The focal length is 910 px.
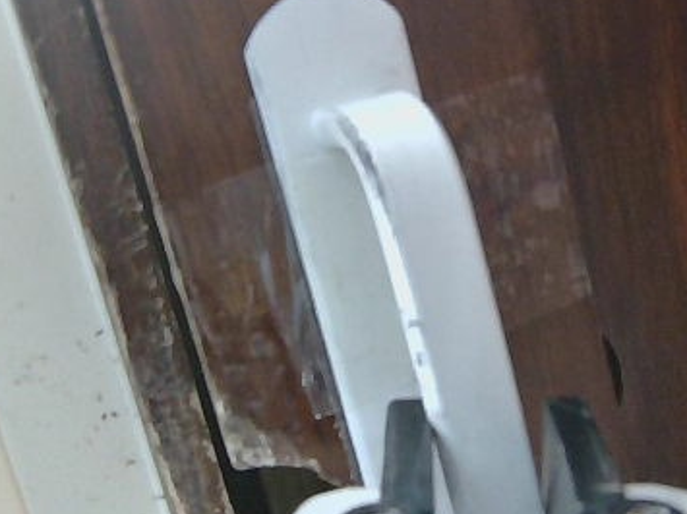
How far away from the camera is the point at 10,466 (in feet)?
0.650

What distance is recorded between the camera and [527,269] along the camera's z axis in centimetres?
21.4

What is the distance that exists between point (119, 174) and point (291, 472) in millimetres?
76

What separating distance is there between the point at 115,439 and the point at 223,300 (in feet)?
0.126

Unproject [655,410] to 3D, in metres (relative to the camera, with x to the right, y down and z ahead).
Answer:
(0.080, 0.040, 0.229)

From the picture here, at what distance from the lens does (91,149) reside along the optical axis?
0.189 metres

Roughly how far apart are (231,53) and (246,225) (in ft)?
0.120

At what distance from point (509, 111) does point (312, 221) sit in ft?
0.233

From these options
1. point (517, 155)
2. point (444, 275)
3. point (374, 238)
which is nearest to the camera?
point (444, 275)

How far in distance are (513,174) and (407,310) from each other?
0.084 m

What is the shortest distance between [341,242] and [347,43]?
0.035 meters

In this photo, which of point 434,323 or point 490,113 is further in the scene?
point 490,113

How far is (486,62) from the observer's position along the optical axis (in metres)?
0.207

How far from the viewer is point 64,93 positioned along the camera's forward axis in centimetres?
18.6

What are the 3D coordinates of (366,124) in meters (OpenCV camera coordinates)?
(0.004, -0.021, 0.140)

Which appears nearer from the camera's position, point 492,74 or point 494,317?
point 494,317

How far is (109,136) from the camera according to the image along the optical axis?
0.189 m

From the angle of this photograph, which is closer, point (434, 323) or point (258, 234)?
point (434, 323)

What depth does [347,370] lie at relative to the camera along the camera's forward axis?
6.53 inches

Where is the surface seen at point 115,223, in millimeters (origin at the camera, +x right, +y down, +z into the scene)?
(-47, -7, 191)

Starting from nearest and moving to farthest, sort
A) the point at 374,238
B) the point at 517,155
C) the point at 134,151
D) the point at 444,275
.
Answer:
the point at 444,275 → the point at 374,238 → the point at 134,151 → the point at 517,155

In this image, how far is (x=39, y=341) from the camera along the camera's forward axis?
0.196 metres

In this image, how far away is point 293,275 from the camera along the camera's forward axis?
198 millimetres
